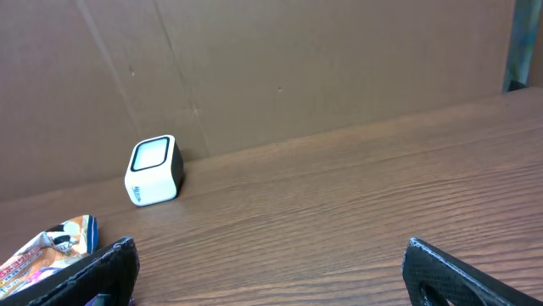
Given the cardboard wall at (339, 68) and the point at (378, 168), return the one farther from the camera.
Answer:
The cardboard wall at (339, 68).
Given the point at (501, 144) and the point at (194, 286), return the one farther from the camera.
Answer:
The point at (501, 144).
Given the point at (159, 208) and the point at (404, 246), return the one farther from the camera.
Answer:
The point at (159, 208).
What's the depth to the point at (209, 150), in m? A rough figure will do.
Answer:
0.66m.
